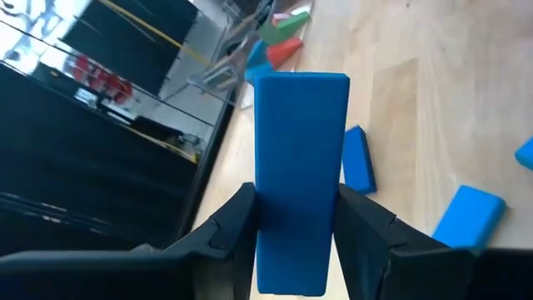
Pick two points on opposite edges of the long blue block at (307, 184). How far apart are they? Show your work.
Actual size ≈ 2.8 cm
Opposite edges: (256, 184), (338, 184)
Apparent size = 338 - 256 = 82 px
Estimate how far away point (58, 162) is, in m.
1.140
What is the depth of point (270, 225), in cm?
9.7
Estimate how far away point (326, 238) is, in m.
0.097
